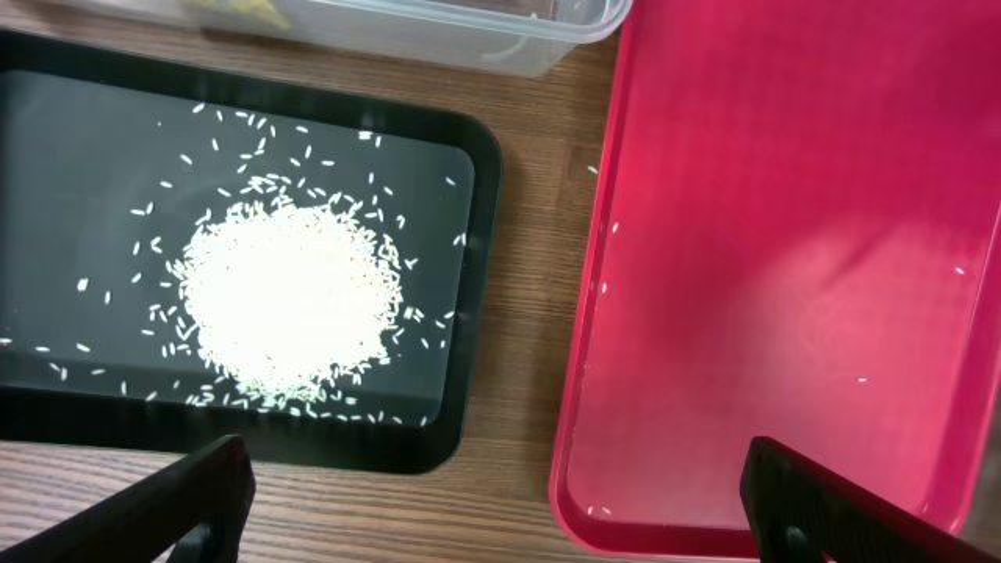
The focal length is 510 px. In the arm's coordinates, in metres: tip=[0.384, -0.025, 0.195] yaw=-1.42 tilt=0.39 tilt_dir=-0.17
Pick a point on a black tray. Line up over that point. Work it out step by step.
Black tray: at (141, 91)
Spot straight below the gripper: (454, 309)
Gap right in the image ≈ -0.162 m
Gap up in the image ≈ 0.115 m
Image right, in the arm's axes = (cos(yaw), sin(yaw)) = (cos(-1.42), sin(-1.42)) = (0.150, -0.989)
Image up, in the arm's axes = (-sin(yaw), cos(yaw)) = (0.989, 0.150)
Move = gap right × image right + gap up × image up = -0.162 × (0.150, -0.989) + 0.115 × (0.989, 0.150) = (0.089, 0.177) m
Goal = tip + move = (0.384, -0.025) + (0.089, 0.177) = (0.473, 0.152) m
Distance to move = √(0.089² + 0.177²) = 0.198 m
Lined up before moving (within 0.02 m)? 0.198 ≥ 0.02, so no
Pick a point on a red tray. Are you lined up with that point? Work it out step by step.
Red tray: at (790, 305)
Spot straight below the gripper: (454, 309)
Gap right in the image ≈ 0.217 m
Gap up in the image ≈ 0.000 m
Image right, in the arm's axes = (cos(yaw), sin(yaw)) = (cos(-1.42), sin(-1.42)) = (0.150, -0.989)
Image up, in the arm's axes = (-sin(yaw), cos(yaw)) = (0.989, 0.150)
Move = gap right × image right + gap up × image up = 0.217 × (0.150, -0.989) + 0.000 × (0.989, 0.150) = (0.033, -0.215) m
Goal = tip + move = (0.384, -0.025) + (0.033, -0.215) = (0.417, -0.240) m
Distance to move = √(0.033² + (-0.215)²) = 0.218 m
Lined up (within 0.02 m)? 0.218 ≥ 0.02, so no
